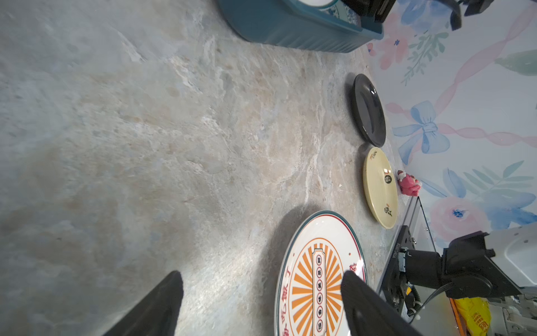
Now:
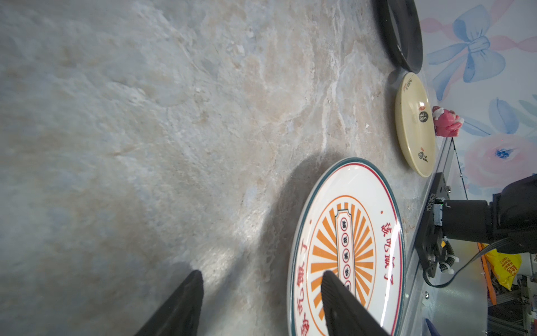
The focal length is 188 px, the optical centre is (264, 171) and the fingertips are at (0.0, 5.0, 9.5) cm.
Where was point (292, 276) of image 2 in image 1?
[279, 293]
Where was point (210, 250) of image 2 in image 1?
[227, 266]
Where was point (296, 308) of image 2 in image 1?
[280, 318]
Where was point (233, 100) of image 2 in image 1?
[249, 169]
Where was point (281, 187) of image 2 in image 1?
[275, 228]
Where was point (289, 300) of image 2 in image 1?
[276, 310]
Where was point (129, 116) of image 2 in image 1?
[193, 180]
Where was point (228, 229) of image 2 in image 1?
[239, 253]
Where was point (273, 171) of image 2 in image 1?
[270, 216]
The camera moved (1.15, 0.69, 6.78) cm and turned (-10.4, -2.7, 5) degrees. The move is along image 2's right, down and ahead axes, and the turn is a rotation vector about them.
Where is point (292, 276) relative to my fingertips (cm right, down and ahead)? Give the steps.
Match in image 1: (279, 293)
Lens distortion: small, but non-square pixels can throw off triangulation
Estimated depth ≈ 11.2 cm
Right of the camera ≈ 1.7 cm
Down from the camera ≈ 5.9 cm
From the fingertips = (right, down, depth) - fingertips = (1.7, 5.9, 11.2) - (0.0, 5.0, 9.5) = (1.7, 0.9, 1.7) cm
If I closed now, would that point be between the fingertips? maybe
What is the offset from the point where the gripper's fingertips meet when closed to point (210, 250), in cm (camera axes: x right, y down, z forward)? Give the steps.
Match in image 1: (227, 266)
Lens distortion: small
With the camera's turn undone = (227, 266) rotated by (10.4, 2.7, -5) degrees = (245, 228)
Shift in x = 245 - 210 = 35 px
Pixels from centre = 245 - 264 = -19 px
Depth = (focal length · move right - pixels from centre · move ahead) / shift = (188 · 1.15 - (-19) · 6.78) / 35 = (216.2 - (-128.82)) / 35 = 345.02 / 35 = 9.9 cm
Right of the camera ≈ -2.8 cm
Down from the camera ≈ 3.9 cm
From the fingertips = (right, down, depth) - fingertips = (-2.8, 3.9, 9.9) - (0.0, 5.0, 9.5) = (-2.8, -1.1, 0.4) cm
If I closed now, would that point be between the fingertips? maybe
